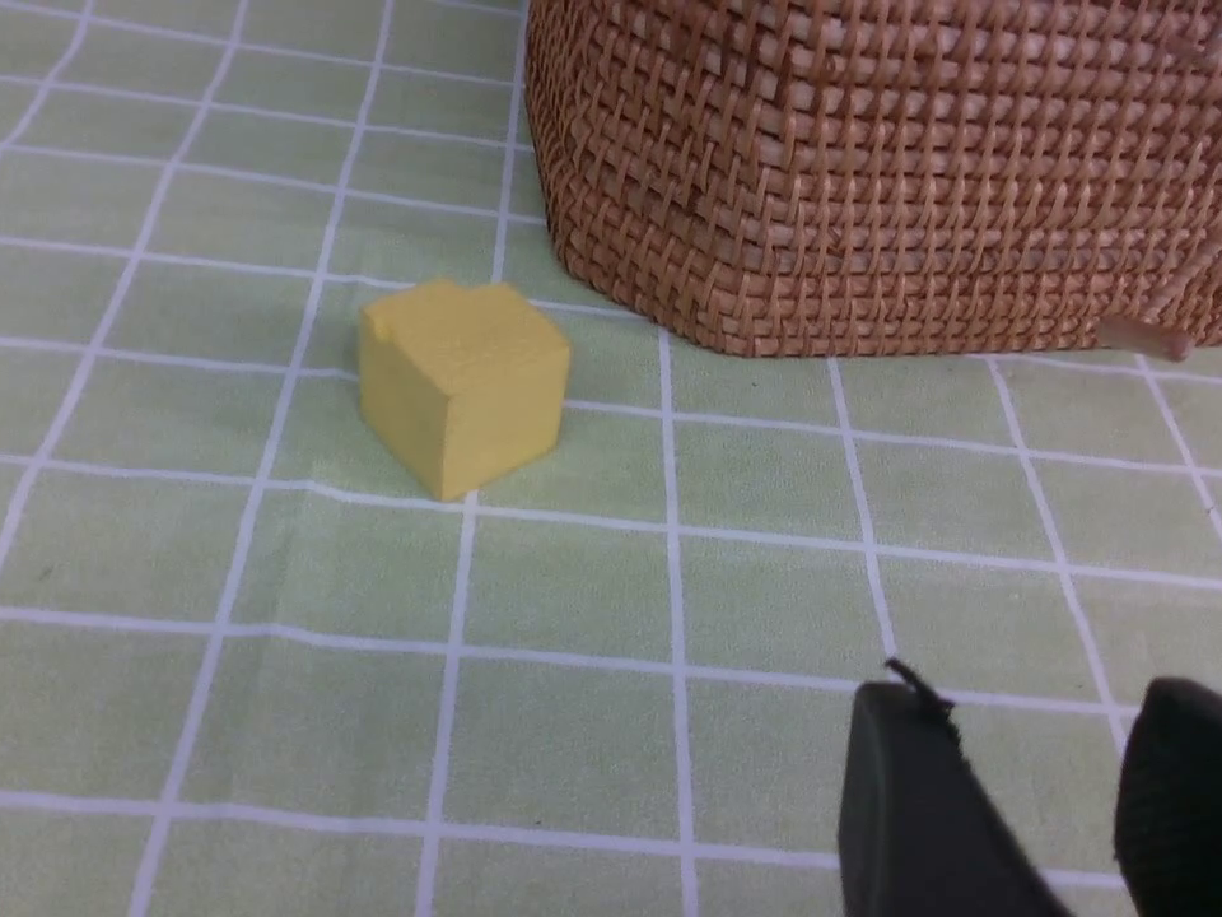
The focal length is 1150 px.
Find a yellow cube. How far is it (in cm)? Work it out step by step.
Pixel: (463, 383)
Edge pixels: (454, 500), (468, 287)
Span in pixels = √((468 − 454)² + (500 − 287)²) = 213 px
Actual span ≈ 5.0 cm
Distance from the camera = focal length × actual span / span in pixels = 1150 × 5.0 / 213 = 27.0 cm
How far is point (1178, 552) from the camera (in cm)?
30.4
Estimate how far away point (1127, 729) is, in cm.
25.9
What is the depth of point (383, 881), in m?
0.208
